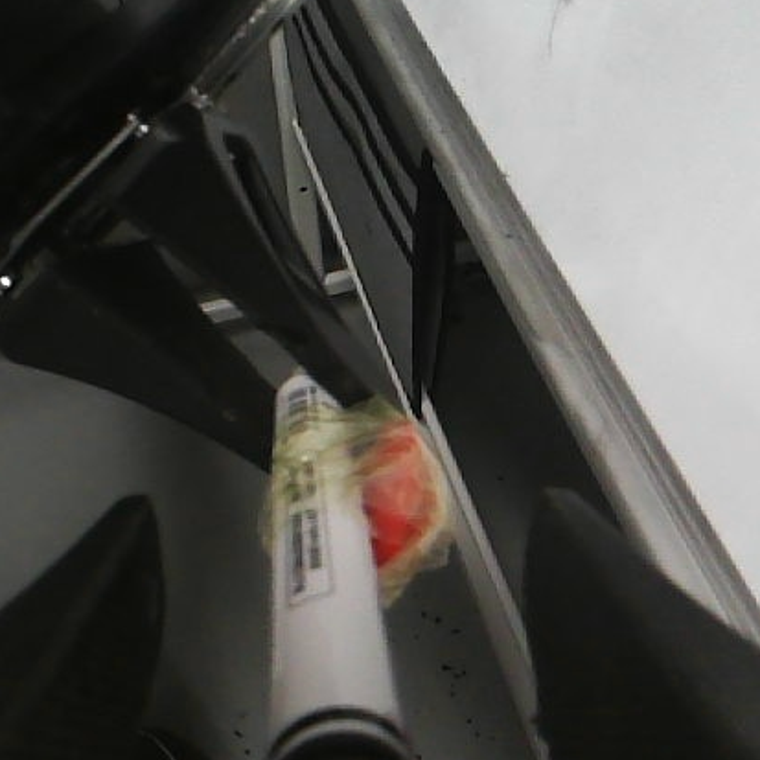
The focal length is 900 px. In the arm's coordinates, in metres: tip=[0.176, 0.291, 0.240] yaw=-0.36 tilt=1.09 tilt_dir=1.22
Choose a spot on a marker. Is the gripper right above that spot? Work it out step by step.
Marker: at (328, 610)
Where the gripper would land: (360, 559)
Error right in the image ~ -0.004 m
Error up in the image ~ -0.008 m
Image right, in the arm's axes = (cos(yaw), sin(yaw)) = (cos(-0.36), sin(-0.36)) = (0.936, -0.352)
Image up, in the arm's axes = (-sin(yaw), cos(yaw)) = (0.352, 0.936)
Move = error right * image right + error up * image up = -0.004 * (0.936, -0.352) + (-0.008) * (0.352, 0.936) = (-0.007, -0.006) m
Target = tip + move = (0.176, 0.291) + (-0.007, -0.006) = (0.169, 0.285) m
Distance to move = sqrt((-0.007)**2 + (-0.006)**2) = 0.009 m
Lined up (within 0.02 m)? 0.009 < 0.02, so yes
